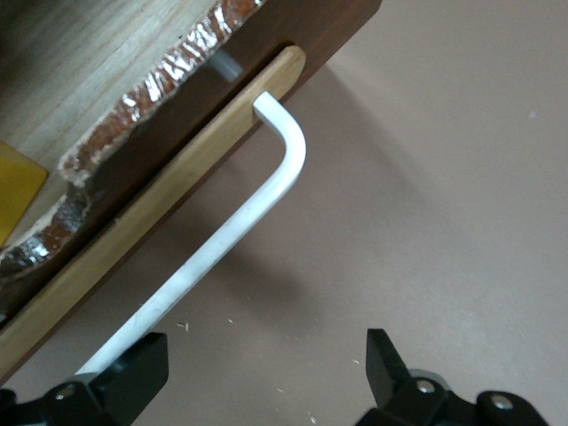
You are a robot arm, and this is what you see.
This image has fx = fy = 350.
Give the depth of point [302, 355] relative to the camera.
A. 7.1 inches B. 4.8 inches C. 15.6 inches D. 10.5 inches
D
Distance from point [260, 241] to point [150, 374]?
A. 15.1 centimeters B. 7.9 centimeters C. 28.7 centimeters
A
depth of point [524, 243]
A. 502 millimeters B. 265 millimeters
B
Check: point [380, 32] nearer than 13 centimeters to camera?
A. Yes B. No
B
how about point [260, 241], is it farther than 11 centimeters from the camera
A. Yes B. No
A
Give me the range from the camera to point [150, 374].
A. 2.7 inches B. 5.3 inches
B
